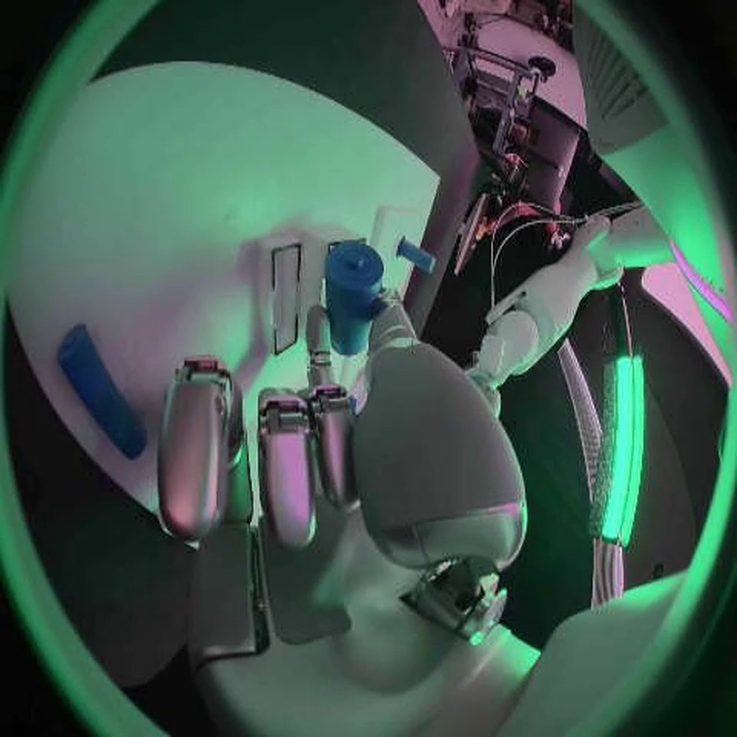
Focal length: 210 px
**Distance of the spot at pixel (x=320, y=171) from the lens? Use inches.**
3.8

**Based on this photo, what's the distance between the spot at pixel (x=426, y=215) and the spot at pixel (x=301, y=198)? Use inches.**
9.1

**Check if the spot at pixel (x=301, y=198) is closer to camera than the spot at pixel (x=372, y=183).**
yes

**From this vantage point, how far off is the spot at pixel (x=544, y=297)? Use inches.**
11.1

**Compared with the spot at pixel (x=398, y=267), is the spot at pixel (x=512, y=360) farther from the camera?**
yes

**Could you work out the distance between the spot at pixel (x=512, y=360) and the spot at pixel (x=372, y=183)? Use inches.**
12.2

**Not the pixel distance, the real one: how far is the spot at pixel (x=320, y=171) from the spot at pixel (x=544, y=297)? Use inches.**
15.8

